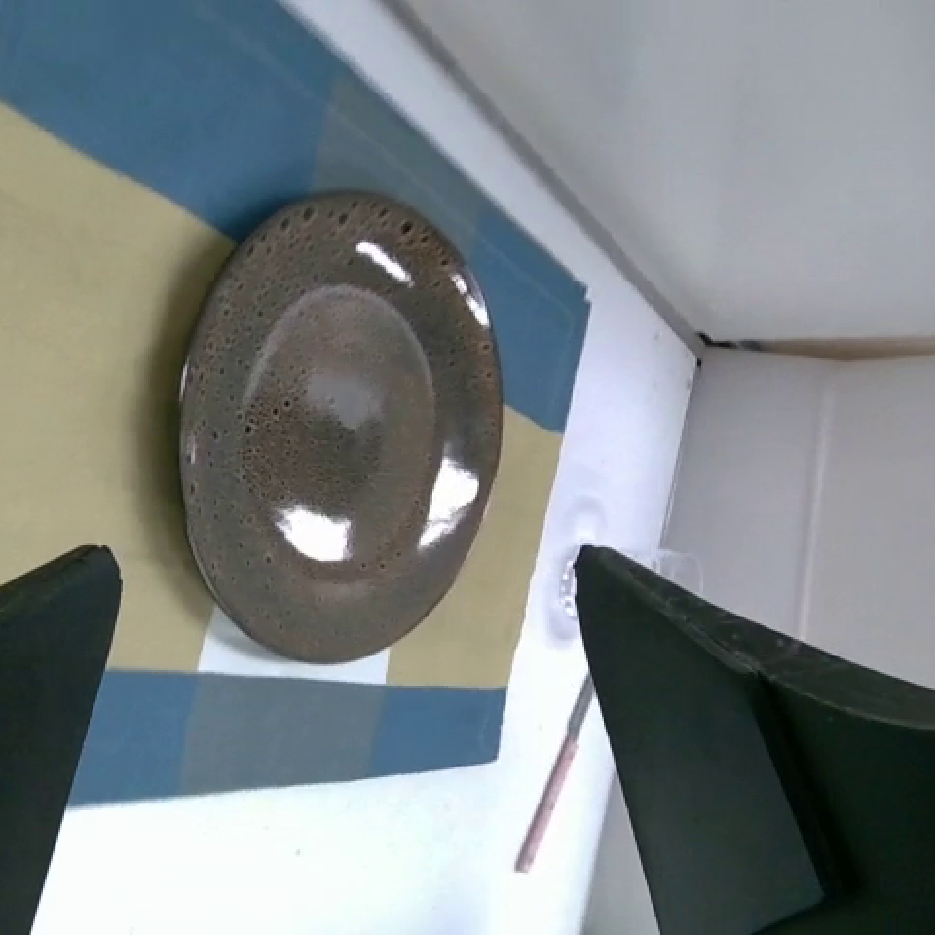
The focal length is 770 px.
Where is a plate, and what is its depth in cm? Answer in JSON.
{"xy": [341, 417], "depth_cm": 40.3}
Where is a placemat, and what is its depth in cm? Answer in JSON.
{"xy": [82, 154], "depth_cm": 29.0}
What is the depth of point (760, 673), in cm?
8.2
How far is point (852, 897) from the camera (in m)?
0.068
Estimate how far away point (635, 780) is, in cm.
11.8
